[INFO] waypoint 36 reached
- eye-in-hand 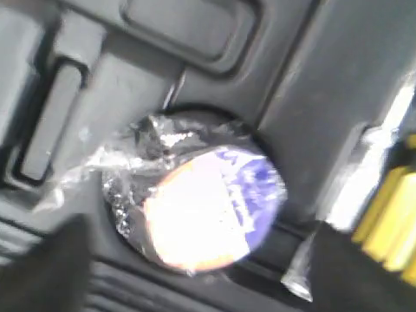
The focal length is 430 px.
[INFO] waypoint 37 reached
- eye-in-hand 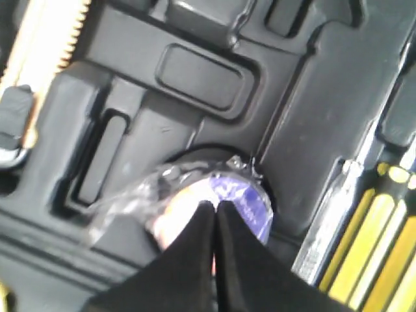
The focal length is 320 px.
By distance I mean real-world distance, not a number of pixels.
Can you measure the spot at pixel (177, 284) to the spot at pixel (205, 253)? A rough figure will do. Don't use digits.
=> Seventeen millimetres
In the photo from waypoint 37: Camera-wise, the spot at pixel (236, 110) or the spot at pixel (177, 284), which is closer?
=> The spot at pixel (177, 284)
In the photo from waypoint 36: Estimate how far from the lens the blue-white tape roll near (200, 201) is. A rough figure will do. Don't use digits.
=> One hundred fifty-two millimetres
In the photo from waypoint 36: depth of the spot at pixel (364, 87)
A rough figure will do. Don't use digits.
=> One hundred sixty millimetres
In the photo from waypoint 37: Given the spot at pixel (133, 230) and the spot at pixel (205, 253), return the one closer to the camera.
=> The spot at pixel (205, 253)
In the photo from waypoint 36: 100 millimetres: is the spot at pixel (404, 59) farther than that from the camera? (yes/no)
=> Yes
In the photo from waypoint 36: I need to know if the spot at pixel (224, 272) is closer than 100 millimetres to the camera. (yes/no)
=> No
